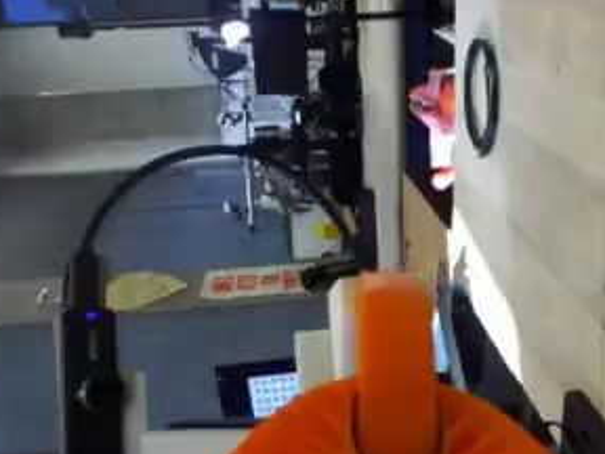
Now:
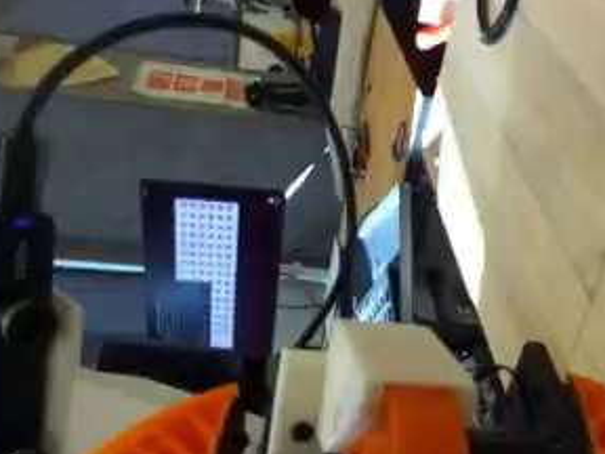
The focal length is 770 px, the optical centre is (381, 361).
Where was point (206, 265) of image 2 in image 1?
hidden
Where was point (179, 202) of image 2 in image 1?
[252, 381]
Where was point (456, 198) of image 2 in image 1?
[487, 296]
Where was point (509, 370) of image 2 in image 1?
[557, 424]
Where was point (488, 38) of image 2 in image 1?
[483, 152]
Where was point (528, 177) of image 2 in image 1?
[535, 250]
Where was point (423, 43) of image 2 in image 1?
[439, 184]
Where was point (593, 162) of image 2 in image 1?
[579, 214]
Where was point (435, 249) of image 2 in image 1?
[478, 348]
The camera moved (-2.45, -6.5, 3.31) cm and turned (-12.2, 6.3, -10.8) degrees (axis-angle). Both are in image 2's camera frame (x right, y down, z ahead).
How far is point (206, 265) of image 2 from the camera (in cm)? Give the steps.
Match in image 1: hidden, so can't triangulate
Depth by eye ≈ 209.1 cm
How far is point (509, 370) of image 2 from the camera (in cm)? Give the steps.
Match in image 1: (557, 424)
Lens distortion: small
Without the rotation = (557, 424) rotated by (12.2, -6.3, 10.8) degrees = (471, 284)
Disparity in y = 284 − 370 = -86 px
Pixels from centre = 284 − 361 = -77 px
Depth = (focal length × move down − pixels from centre × move ahead) / disparity = (770 × (-6.5) − (-77) × 3.31) / (-86) = (-5005 − (-254.87)) / (-86) = -4750.13 / (-86) = 55.2 cm
